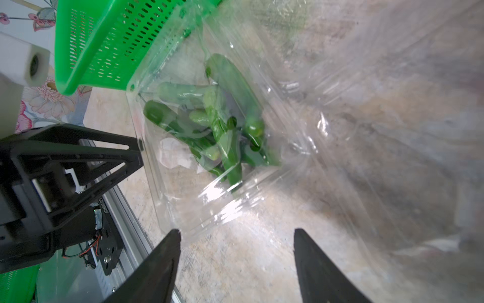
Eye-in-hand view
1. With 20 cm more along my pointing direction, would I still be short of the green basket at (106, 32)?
No.
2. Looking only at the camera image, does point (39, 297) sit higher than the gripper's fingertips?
No.
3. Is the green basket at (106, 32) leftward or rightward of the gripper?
Left.
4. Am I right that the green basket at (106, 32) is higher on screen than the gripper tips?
Yes.
